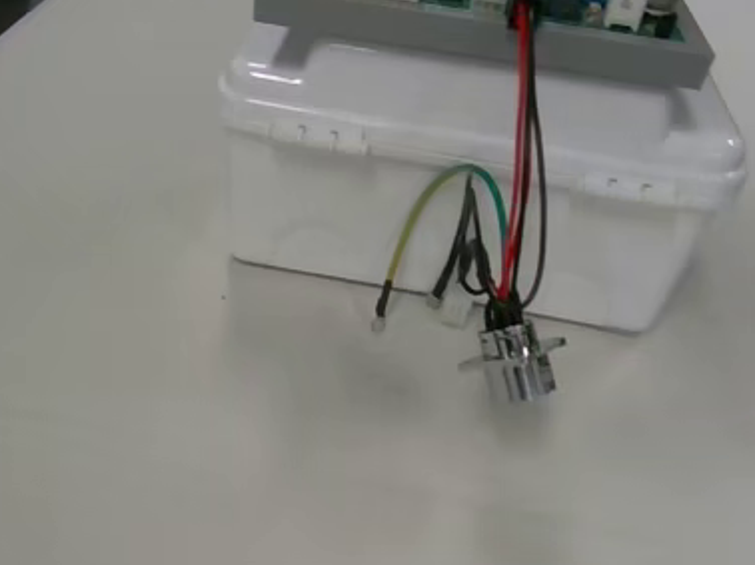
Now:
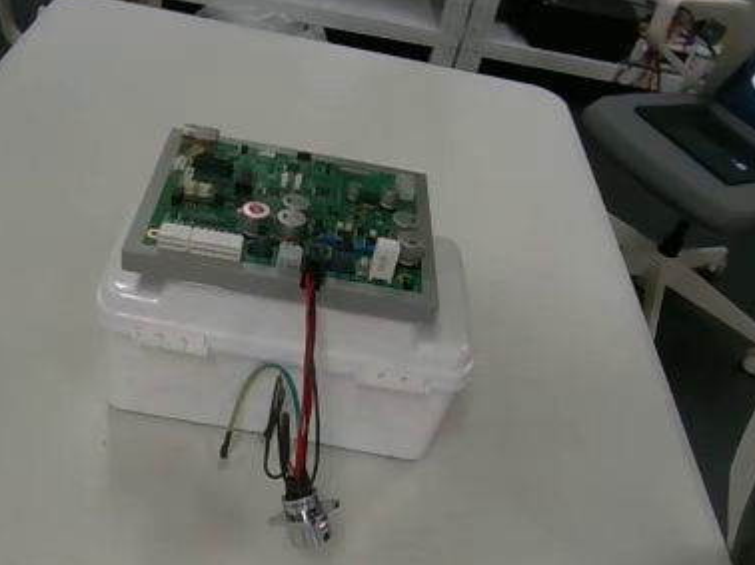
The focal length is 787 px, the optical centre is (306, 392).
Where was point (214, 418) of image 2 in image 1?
[367, 272]
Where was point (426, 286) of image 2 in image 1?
[688, 36]
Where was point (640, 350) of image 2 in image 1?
out of view
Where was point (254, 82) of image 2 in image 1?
out of view
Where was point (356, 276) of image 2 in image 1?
[585, 23]
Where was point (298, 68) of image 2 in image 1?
out of view
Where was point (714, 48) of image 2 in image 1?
out of view
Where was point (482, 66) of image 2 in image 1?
hidden
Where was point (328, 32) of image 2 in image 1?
hidden
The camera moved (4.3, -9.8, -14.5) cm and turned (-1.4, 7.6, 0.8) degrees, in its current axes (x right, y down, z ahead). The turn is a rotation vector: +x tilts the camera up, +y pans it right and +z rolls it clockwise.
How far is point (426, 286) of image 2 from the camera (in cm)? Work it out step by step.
Match in image 1: (688, 36)
Lens distortion: small
With the camera's turn undone = (688, 36) rotated by (1.4, -7.6, -0.8) degrees = (565, 28)
Disparity in y = 28 - 286 = -258 px
Pixels from centre = 28 - 392 = -364 px
Depth = (focal length * move down - pixels from centre * move ahead) / disparity = (787 * (-9.8) - (-364) * (-14.5)) / (-258) = (-7712.6 - 5278) / (-258) = -12990.6 / (-258) = 50.4 cm
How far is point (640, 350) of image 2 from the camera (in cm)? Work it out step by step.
Match in image 1: out of view, so can't triangulate
Depth by eye ~ 76.6 cm
